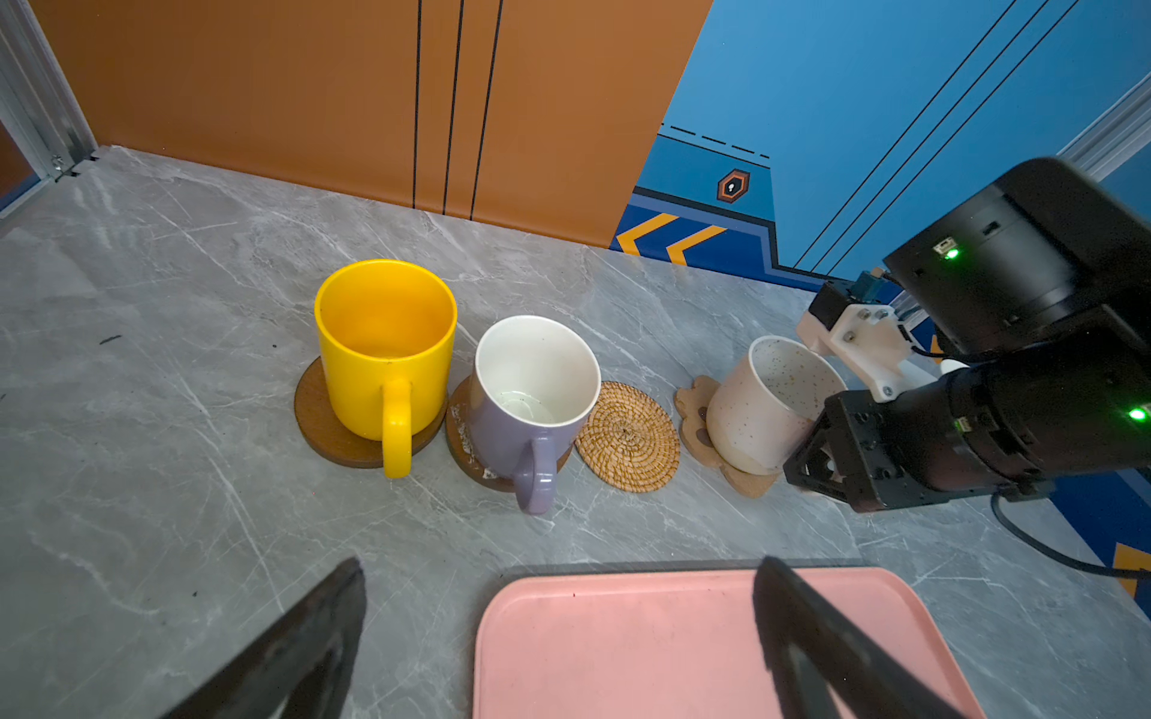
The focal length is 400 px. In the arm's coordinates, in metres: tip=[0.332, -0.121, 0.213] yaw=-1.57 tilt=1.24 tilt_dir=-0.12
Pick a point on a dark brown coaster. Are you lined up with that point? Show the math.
Dark brown coaster: at (333, 440)
Where the gripper would land if lowered straight down: (449, 689)
Error right in the image: about -0.105 m
Error up in the image: about 0.128 m
Image right, in the arm's axes = (cos(yaw), sin(yaw)) = (cos(-1.57), sin(-1.57)) = (0.001, -1.000)
Image up, in the arm's axes = (-sin(yaw), cos(yaw)) = (1.000, 0.001)
Move = error right * image right + error up * image up = -0.105 * (0.001, -1.000) + 0.128 * (1.000, 0.001) = (0.128, 0.105) m
Goal = tip + move = (0.332, -0.121) + (0.128, 0.105) = (0.460, -0.016) m
Distance to move = sqrt(0.128^2 + 0.105^2) = 0.166 m
Lined up (within 0.02 m)? 0.166 >= 0.02, so no
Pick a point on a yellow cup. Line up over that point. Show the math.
Yellow cup: at (385, 305)
Where the gripper would land if lowered straight down: (449, 689)
Error right in the image: about -0.088 m
Error up in the image: about 0.193 m
Image right, in the arm's axes = (cos(yaw), sin(yaw)) = (cos(-1.57), sin(-1.57)) = (0.001, -1.000)
Image up, in the arm's axes = (-sin(yaw), cos(yaw)) = (1.000, 0.001)
Move = error right * image right + error up * image up = -0.088 * (0.001, -1.000) + 0.193 * (1.000, 0.001) = (0.193, 0.088) m
Goal = tip + move = (0.332, -0.121) + (0.193, 0.088) = (0.525, -0.033) m
Distance to move = sqrt(0.193^2 + 0.088^2) = 0.212 m
Lined up before moving (within 0.02 m)? 0.212 >= 0.02, so no
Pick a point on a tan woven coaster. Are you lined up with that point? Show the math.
Tan woven coaster: at (625, 443)
Where the gripper would land if lowered straight down: (449, 689)
Error right in the image: about 0.127 m
Error up in the image: about 0.167 m
Image right, in the arm's axes = (cos(yaw), sin(yaw)) = (cos(-1.57), sin(-1.57)) = (0.001, -1.000)
Image up, in the arm's axes = (-sin(yaw), cos(yaw)) = (1.000, 0.001)
Move = error right * image right + error up * image up = 0.127 * (0.001, -1.000) + 0.167 * (1.000, 0.001) = (0.167, -0.127) m
Goal = tip + move = (0.332, -0.121) + (0.167, -0.127) = (0.499, -0.248) m
Distance to move = sqrt(0.167^2 + (-0.127)^2) = 0.210 m
Lined up (within 0.02 m)? 0.210 >= 0.02, so no
